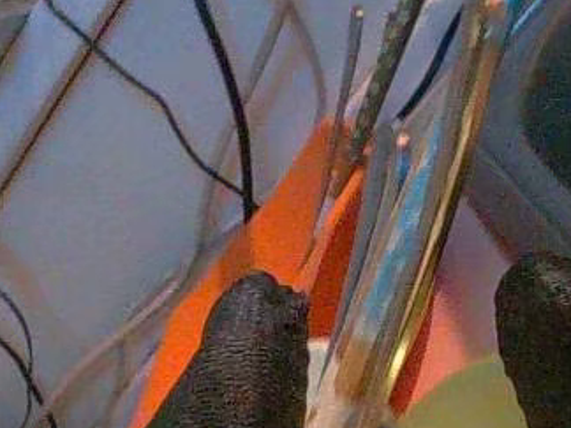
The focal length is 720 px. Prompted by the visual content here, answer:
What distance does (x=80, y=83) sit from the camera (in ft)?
1.539

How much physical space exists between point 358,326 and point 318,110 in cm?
38.1

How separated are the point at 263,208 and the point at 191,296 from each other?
0.209 ft

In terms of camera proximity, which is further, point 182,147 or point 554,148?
point 182,147

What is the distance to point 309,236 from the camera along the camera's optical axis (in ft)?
1.214

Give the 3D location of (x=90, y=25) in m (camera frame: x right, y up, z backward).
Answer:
(-0.118, 0.114, -0.453)

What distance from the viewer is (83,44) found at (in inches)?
18.04

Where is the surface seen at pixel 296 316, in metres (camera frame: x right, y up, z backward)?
(0.002, -0.013, -0.092)

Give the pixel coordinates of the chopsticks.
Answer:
(437, 180)

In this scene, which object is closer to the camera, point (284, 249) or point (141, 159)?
point (284, 249)

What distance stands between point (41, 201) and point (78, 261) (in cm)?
4.9

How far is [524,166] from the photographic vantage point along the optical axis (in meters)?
0.293

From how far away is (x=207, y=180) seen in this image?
19.09 inches

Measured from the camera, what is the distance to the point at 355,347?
4.19 inches

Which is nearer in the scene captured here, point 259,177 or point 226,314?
point 226,314

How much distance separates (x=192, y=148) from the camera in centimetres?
48.0

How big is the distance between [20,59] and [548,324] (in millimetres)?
441

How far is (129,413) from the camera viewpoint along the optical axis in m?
0.543
